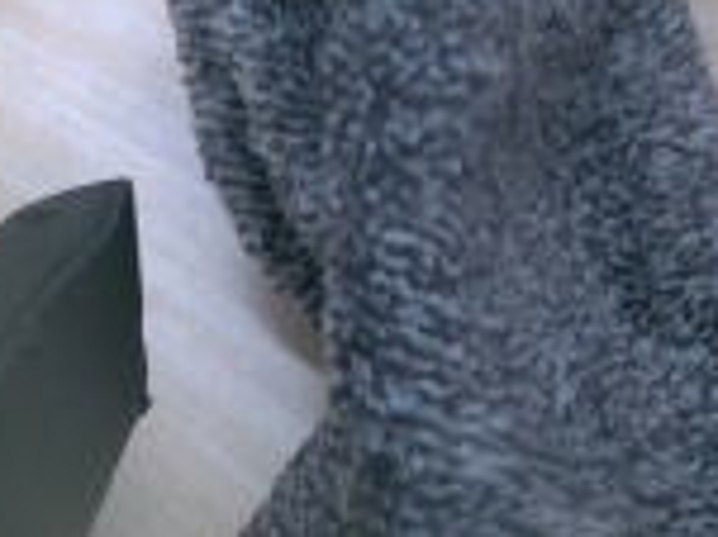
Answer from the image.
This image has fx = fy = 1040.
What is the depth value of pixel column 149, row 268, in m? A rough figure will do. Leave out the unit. 0.16
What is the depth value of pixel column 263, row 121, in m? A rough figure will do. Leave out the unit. 0.12
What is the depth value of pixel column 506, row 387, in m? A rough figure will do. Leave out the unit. 0.09
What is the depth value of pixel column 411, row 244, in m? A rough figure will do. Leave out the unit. 0.09
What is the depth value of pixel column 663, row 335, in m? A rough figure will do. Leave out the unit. 0.13
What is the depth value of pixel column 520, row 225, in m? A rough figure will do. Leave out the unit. 0.10
